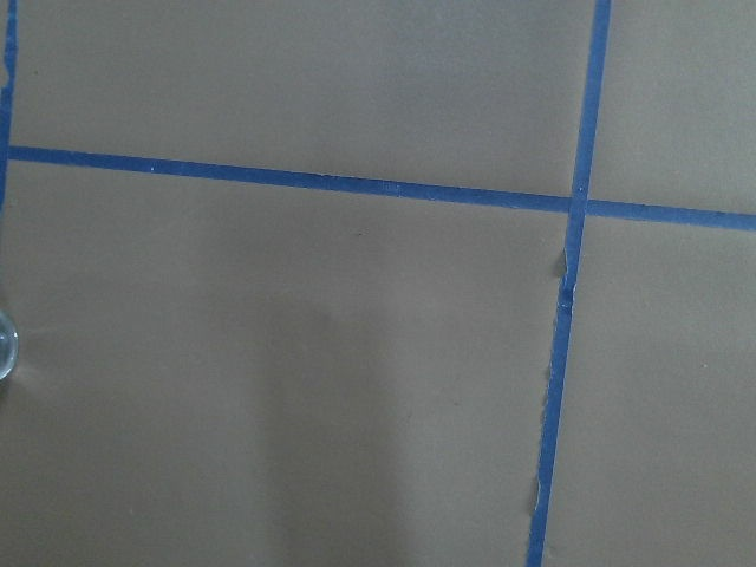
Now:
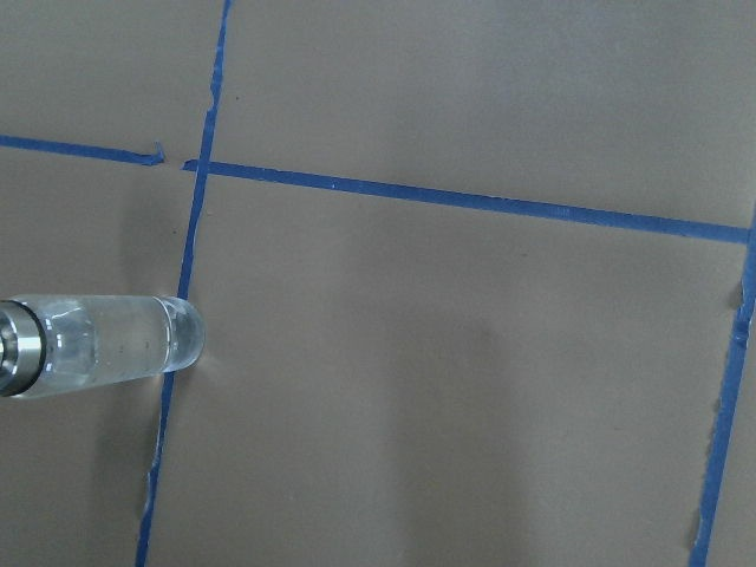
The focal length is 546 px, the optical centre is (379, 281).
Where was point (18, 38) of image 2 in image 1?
out of view
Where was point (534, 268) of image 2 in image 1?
[369, 248]
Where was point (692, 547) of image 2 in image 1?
[533, 512]
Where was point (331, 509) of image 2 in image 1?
[175, 518]
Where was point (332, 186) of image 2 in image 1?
[151, 168]
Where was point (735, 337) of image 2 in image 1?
[561, 304]
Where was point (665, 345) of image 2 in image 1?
[498, 317]
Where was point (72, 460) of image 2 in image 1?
out of view
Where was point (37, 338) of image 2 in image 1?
out of view
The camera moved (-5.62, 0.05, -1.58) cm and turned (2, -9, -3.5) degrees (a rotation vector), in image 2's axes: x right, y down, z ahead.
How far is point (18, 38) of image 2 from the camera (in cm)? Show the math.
Match in image 1: out of view, so can't triangulate
Estimated depth ≈ 49.1 cm
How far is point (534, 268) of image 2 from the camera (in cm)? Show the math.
Match in image 1: (369, 248)
Lens distortion: small
With the camera's turn undone = (369, 248) rotated by (-2, 9, 3.5) degrees = (457, 269)
Parallax in x = 457 - 534 = -77 px
Pixels from centre = 457 - 379 = 78 px
Depth = (focal length × move right - pixels from centre × move ahead) / parallax = (546 × (-5.62) - 78 × (-1.58)) / (-77) = (-3068.52 - (-123.24)) / (-77) = -2945.28 / (-77) = 38.3 cm
